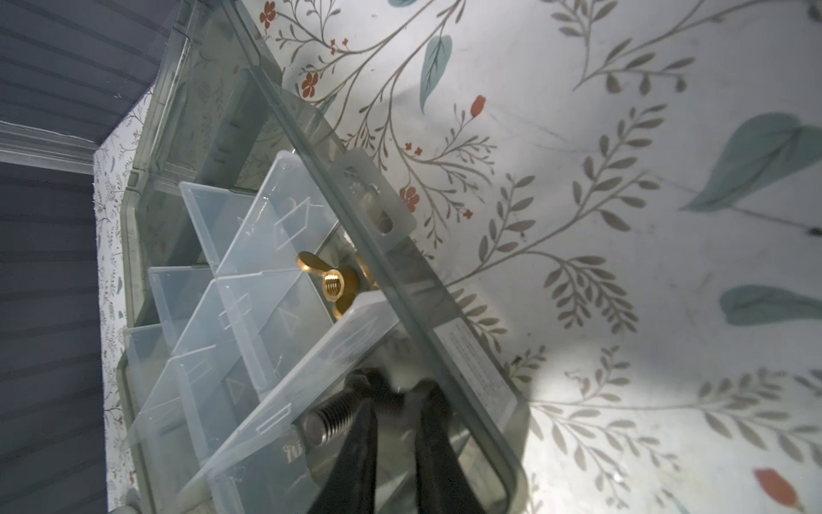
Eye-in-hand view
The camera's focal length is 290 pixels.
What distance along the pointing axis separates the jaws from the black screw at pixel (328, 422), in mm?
22
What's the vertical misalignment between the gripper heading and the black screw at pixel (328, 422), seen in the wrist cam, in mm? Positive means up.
-35
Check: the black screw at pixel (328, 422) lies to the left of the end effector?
yes
